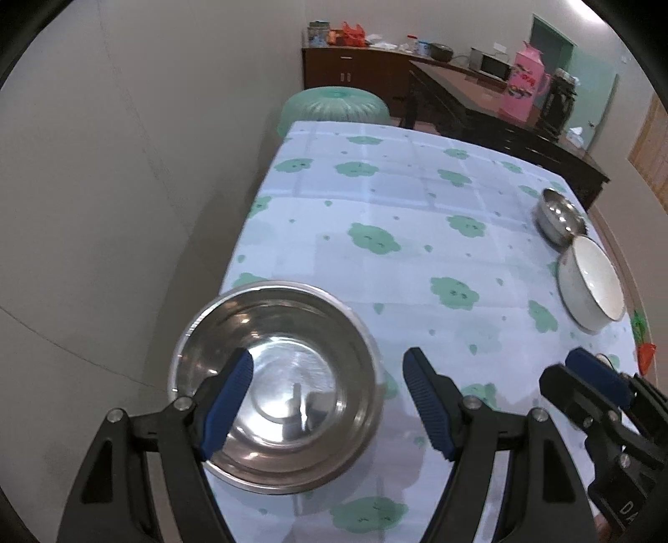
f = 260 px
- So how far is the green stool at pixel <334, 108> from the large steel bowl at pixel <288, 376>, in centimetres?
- approx. 108.5 centimetres
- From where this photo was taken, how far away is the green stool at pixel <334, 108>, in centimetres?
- approx. 90.9 centimetres
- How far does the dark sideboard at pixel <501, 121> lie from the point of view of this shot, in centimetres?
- approx. 58.3 centimetres
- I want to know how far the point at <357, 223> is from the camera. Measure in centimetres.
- approx. 33.5 centimetres
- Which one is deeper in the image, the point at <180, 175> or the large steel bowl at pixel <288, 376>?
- the point at <180, 175>
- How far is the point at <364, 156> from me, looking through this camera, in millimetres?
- approx. 420 millimetres
